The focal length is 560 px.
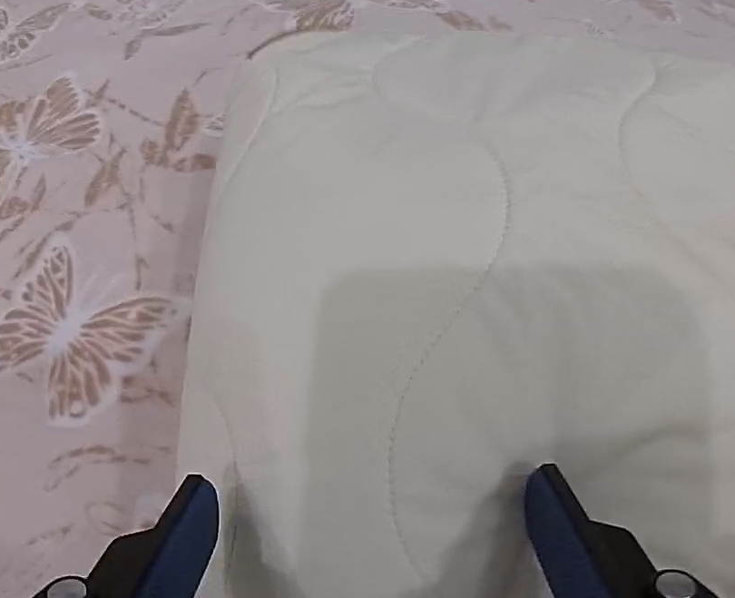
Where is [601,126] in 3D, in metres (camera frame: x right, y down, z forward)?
(0.071, -0.053, 0.155)

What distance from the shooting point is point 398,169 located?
148 mm

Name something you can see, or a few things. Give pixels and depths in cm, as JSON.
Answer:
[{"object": "pink butterfly-print bed", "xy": [4, 123], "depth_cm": 33.1}, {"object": "cream quilted blanket", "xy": [513, 305], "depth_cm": 12.8}]

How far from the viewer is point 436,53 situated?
0.596 feet

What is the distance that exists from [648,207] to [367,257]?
78 mm

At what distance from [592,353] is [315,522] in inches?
2.86

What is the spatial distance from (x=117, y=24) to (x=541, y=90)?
38.2 centimetres

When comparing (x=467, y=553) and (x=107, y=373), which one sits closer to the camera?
(x=467, y=553)

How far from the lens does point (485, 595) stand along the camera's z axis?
0.10 m

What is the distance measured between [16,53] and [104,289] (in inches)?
11.50

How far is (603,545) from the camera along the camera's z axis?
0.267 ft

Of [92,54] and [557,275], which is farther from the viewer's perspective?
[92,54]

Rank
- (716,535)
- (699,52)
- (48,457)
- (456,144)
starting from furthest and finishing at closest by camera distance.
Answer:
(699,52), (48,457), (456,144), (716,535)

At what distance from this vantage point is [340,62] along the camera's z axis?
181 mm

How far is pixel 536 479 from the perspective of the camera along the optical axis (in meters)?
0.10

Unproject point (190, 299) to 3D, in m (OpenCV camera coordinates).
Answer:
(-0.086, 0.000, 0.262)

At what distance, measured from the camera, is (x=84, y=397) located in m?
0.23

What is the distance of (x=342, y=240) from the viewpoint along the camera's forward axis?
0.456 ft
